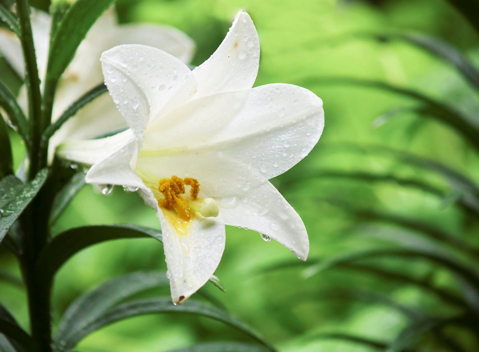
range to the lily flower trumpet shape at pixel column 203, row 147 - 355 mm
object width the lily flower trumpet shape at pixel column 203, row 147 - 116 mm
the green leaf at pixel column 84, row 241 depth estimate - 348 mm
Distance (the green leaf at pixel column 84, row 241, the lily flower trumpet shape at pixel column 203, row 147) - 72 mm
